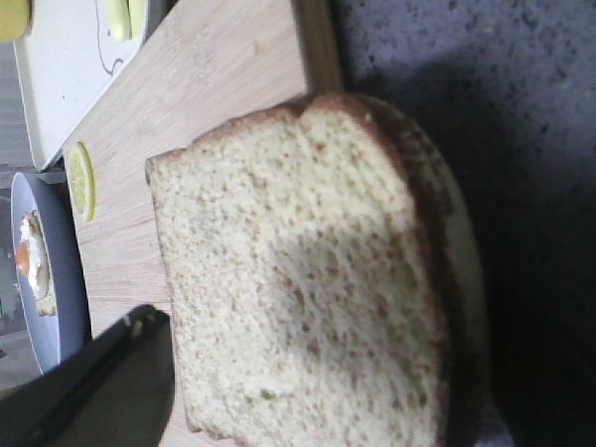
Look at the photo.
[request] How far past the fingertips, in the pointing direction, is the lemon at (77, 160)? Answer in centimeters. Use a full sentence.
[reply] The lemon at (77, 160) lies ahead of the gripper tips, along the gripper axis, by 24.8 centimeters.
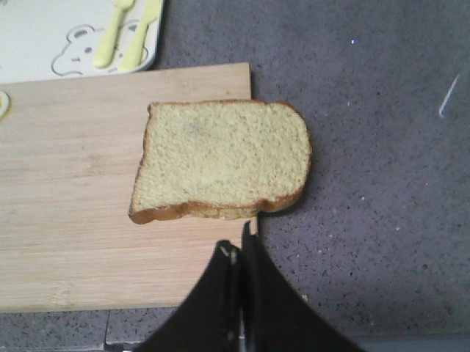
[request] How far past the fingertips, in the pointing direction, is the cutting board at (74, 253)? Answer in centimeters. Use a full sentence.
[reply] The cutting board at (74, 253) lies ahead of the gripper tips, along the gripper axis, by 14.2 centimeters.
